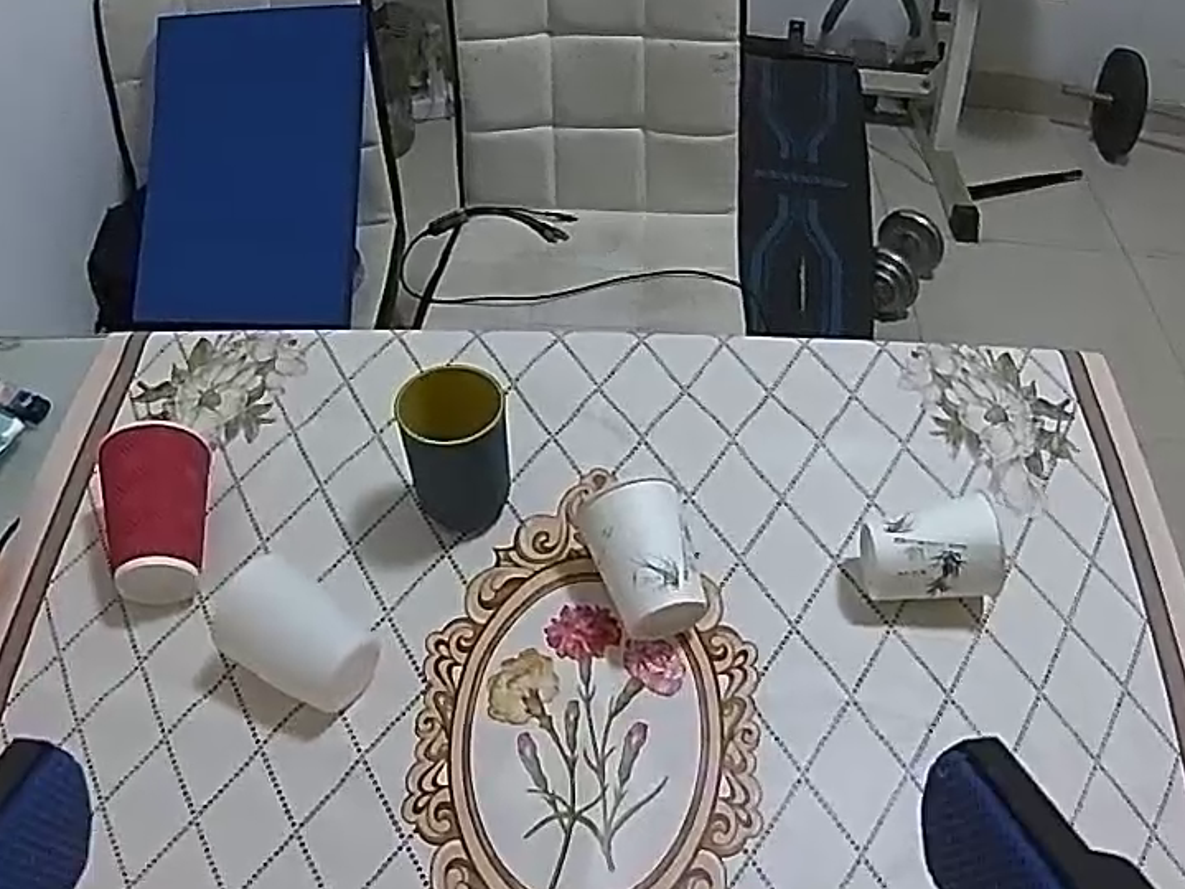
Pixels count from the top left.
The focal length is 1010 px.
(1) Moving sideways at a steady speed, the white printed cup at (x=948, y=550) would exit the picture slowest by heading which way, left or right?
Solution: left
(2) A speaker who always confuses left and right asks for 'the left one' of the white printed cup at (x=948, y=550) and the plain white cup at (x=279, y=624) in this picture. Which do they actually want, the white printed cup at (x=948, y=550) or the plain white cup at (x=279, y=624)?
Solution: the white printed cup
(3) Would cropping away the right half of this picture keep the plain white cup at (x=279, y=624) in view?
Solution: yes
